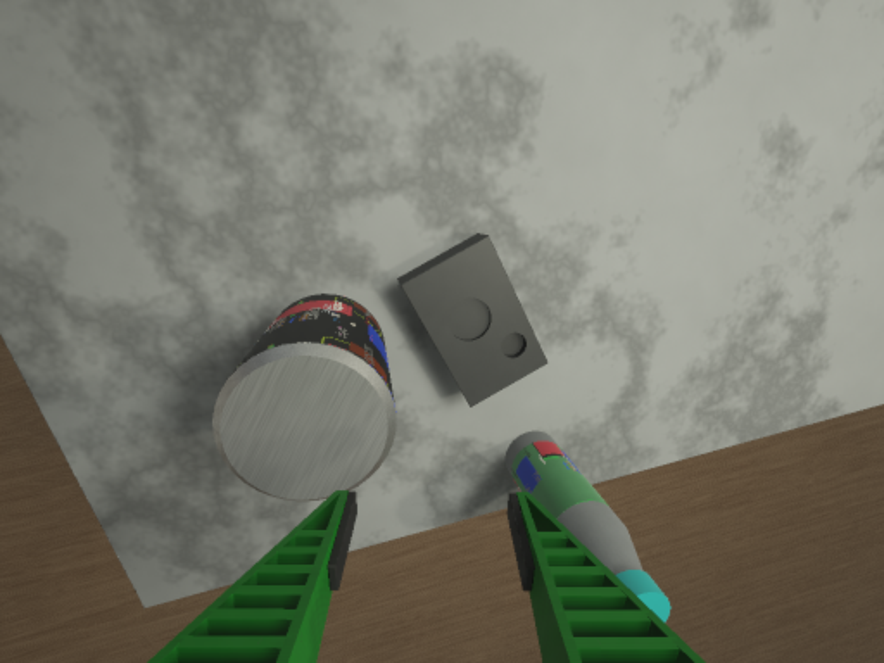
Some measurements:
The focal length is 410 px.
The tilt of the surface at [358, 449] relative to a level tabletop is 0°.
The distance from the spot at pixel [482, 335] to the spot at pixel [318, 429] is 12.6cm.
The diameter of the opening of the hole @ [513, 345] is 1.7cm.
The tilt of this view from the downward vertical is 19°.
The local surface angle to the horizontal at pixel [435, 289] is 0°.
